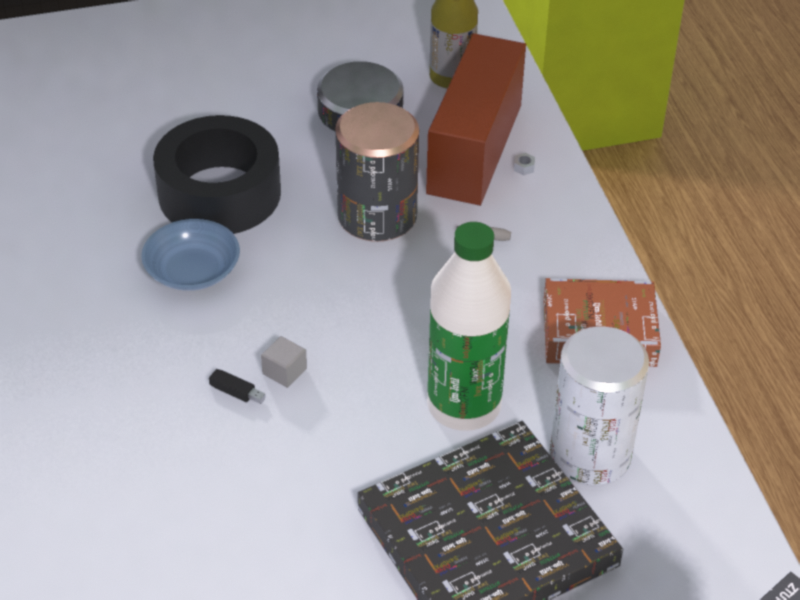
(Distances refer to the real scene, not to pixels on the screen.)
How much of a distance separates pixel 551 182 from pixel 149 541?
0.537 m

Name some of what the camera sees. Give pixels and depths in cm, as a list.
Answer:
- bowl (190, 254): 143.3 cm
- can (377, 171): 138.6 cm

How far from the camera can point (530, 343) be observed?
53.81 inches

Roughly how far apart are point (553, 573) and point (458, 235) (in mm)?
260

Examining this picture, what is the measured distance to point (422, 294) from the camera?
4.614 feet

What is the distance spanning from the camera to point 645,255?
2582 mm

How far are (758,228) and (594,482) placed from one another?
1.470m

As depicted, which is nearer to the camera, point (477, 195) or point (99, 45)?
point (477, 195)

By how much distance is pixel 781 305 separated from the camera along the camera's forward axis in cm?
250.7

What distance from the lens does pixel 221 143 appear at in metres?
1.501

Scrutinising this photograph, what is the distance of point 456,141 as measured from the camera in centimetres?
143.9

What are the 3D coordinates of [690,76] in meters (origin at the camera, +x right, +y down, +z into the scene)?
(0.534, -0.411, 2.911)

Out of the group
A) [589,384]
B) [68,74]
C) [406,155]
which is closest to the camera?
[589,384]

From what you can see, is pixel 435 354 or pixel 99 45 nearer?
pixel 435 354

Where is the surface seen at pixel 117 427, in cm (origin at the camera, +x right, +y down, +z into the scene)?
(-23.1, 10.4, 129.7)

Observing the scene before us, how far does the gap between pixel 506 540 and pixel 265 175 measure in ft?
1.430

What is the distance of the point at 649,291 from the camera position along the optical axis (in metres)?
1.373

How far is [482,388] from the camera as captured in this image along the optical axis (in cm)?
126.4
